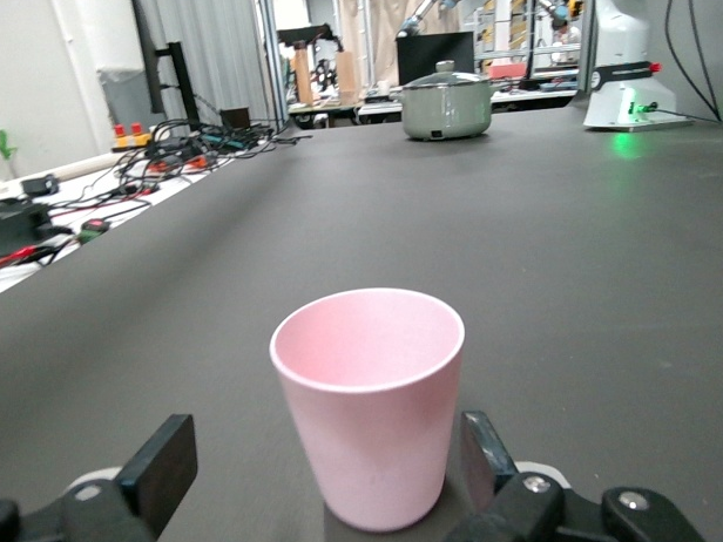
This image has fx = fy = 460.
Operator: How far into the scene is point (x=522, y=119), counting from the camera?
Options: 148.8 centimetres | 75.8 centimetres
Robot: 148.8 centimetres
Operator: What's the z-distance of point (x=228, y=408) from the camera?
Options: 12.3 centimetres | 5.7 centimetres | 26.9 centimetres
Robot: 26.9 centimetres
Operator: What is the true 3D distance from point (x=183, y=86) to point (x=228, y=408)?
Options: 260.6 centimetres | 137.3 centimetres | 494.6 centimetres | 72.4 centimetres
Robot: 137.3 centimetres
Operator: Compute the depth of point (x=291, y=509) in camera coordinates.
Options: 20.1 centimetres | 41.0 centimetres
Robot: 20.1 centimetres
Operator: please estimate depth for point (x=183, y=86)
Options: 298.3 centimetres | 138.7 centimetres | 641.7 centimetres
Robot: 138.7 centimetres
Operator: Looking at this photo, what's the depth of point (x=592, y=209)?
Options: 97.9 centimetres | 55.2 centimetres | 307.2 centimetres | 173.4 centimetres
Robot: 55.2 centimetres
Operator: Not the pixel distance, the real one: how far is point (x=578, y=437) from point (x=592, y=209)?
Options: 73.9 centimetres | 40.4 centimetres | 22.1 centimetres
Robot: 40.4 centimetres
